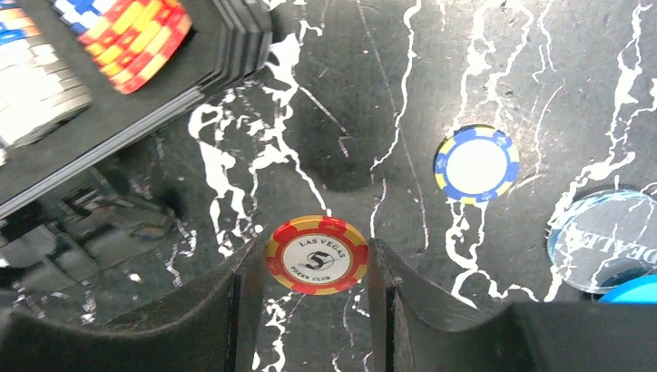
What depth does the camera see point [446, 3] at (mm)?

167 mm.

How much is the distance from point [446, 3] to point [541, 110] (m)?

0.065 m.

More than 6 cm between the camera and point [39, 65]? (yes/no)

Yes.

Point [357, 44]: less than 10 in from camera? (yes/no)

Yes.

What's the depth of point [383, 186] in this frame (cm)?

20.5 cm.

